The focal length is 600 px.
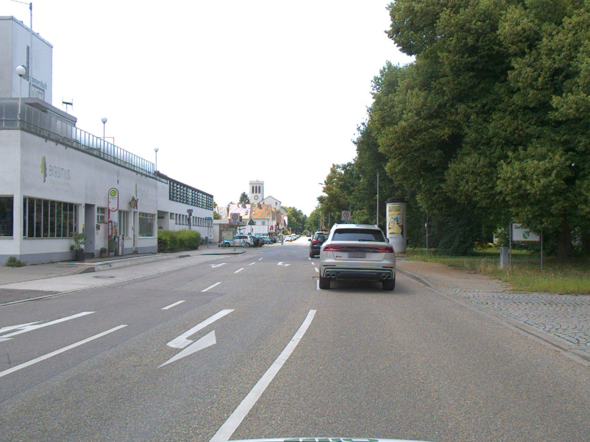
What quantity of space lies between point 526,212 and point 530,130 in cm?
266

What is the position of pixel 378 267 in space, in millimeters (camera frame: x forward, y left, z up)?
(14475, -2034, -1069)

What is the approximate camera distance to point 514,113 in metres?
21.6

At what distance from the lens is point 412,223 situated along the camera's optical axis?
50.4m

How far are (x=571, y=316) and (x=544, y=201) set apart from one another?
957cm

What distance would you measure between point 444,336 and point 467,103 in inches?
632

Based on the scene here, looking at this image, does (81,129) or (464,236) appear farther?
(464,236)

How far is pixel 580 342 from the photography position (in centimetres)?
808

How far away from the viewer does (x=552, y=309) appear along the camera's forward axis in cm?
1166

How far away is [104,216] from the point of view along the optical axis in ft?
105

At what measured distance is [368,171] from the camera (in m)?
47.4

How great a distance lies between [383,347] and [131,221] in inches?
1215

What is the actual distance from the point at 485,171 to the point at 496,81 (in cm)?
389

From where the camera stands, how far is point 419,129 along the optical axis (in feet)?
74.2

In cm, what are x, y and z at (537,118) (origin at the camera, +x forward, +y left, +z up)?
(2086, -855, 342)

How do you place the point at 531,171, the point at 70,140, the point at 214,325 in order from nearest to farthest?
the point at 214,325
the point at 531,171
the point at 70,140

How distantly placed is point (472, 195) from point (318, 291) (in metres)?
13.2

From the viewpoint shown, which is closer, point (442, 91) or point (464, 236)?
point (442, 91)

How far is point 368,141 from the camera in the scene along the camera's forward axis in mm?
43211

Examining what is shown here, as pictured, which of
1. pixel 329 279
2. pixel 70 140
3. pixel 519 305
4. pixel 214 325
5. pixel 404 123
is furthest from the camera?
pixel 70 140

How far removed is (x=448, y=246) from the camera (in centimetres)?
3988

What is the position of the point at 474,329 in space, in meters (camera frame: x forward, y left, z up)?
(9.33, -2.82, -1.62)

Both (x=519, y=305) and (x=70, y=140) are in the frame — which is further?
(x=70, y=140)
